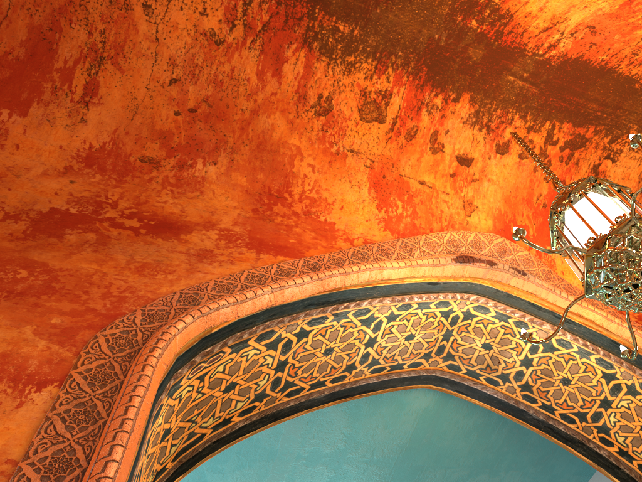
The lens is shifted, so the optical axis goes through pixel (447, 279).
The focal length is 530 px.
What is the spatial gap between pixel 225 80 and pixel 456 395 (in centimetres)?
295

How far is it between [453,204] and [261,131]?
1461 millimetres

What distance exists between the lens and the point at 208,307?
246 cm

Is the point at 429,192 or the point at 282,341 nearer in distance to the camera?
the point at 282,341

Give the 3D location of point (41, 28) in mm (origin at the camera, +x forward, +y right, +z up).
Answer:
(3176, -2453, 1490)

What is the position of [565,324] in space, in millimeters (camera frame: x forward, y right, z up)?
(4039, 879, -344)

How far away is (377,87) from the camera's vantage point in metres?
3.86

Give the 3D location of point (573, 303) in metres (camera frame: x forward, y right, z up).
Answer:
(2.61, 0.61, -0.12)

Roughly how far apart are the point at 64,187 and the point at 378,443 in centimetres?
311

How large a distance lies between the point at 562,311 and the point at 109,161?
10.3 ft

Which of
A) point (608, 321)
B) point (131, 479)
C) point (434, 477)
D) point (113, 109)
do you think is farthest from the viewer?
point (434, 477)

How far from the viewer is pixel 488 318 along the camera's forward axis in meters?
4.13

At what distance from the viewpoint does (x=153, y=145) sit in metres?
3.31

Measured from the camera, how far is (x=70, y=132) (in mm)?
3132

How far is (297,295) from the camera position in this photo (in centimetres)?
291

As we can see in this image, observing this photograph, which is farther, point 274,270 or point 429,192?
point 429,192

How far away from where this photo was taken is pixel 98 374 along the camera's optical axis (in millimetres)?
2023

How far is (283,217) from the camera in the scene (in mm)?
3473

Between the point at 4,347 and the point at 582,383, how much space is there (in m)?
3.53

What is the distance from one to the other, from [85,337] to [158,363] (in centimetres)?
34

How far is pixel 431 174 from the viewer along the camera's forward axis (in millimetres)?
4083

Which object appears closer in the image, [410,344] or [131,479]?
[131,479]

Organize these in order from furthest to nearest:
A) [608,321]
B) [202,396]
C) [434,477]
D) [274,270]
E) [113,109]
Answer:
[434,477]
[608,321]
[113,109]
[274,270]
[202,396]
